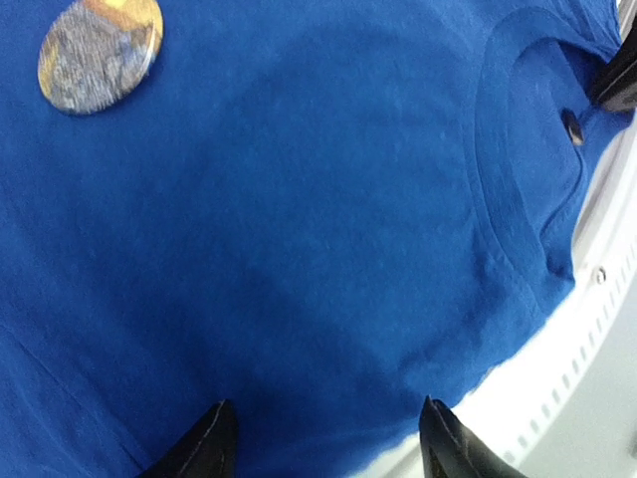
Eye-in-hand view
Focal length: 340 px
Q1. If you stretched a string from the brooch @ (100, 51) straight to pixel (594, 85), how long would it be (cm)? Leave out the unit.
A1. 23

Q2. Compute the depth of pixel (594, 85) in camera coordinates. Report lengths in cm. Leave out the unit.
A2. 13

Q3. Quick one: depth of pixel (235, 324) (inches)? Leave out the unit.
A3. 4

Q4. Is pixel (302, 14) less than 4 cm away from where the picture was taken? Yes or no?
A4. No

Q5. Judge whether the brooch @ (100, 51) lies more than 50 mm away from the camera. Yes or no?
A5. Yes

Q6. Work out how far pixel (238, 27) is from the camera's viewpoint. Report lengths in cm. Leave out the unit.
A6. 8

